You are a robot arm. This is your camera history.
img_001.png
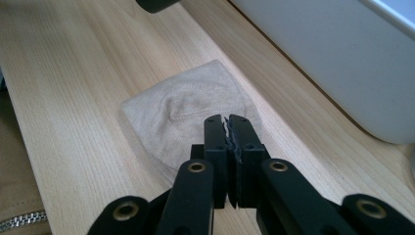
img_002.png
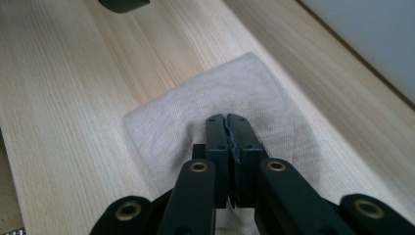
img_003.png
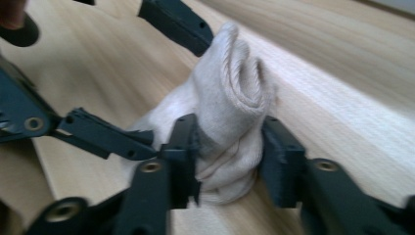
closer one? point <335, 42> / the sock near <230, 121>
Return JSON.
{"estimate": "sock near <230, 121>"}
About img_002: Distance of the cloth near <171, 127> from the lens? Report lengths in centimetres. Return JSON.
{"estimate_cm": 9.7}
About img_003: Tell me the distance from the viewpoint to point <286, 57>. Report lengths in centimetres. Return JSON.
{"estimate_cm": 12.3}
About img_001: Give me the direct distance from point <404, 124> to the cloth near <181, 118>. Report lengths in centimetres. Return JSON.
{"estimate_cm": 14.7}
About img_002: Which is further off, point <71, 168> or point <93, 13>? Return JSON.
{"estimate": "point <93, 13>"}
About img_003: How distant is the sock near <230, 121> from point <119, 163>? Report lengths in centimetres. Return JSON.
{"estimate_cm": 9.5}
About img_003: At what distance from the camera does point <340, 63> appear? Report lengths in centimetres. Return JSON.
{"estimate_cm": 11.2}
